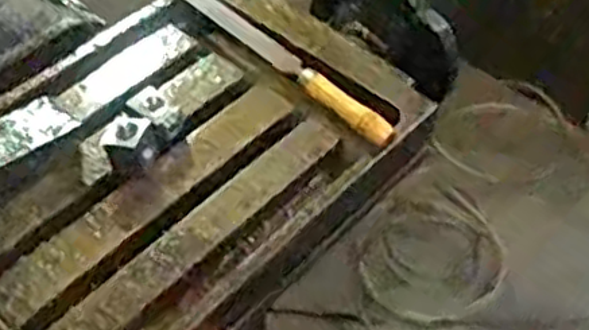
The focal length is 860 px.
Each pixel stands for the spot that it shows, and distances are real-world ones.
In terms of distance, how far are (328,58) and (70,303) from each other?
0.911 ft

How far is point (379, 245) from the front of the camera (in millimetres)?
1586

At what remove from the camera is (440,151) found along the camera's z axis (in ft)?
5.584

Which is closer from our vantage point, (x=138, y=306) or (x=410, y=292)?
(x=138, y=306)

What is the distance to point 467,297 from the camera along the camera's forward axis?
5.091 feet

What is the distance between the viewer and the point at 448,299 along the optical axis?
60.80 inches

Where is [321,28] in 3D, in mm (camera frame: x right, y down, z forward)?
(21, -108, 680)

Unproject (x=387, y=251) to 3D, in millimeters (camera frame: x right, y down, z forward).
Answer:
(171, 159, 1582)

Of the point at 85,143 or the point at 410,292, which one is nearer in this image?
the point at 85,143

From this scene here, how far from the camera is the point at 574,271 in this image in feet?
5.233

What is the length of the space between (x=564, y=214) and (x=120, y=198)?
1.275 m

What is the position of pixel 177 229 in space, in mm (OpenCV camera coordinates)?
(-75, 41, 548)

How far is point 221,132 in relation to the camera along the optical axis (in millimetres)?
611

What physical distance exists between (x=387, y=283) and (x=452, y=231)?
0.168 m

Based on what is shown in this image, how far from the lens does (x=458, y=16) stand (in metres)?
1.901

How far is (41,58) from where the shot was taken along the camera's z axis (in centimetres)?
64.5

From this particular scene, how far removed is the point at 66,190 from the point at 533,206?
4.128 feet

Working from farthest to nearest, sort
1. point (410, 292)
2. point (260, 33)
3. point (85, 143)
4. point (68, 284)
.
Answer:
point (410, 292) > point (260, 33) > point (85, 143) > point (68, 284)

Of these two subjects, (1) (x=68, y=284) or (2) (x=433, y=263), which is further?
(2) (x=433, y=263)

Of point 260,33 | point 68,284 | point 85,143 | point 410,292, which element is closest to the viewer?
point 68,284

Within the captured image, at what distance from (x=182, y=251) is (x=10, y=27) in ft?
0.764

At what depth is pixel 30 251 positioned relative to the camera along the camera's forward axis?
1.762 ft

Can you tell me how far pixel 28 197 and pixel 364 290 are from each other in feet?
3.404
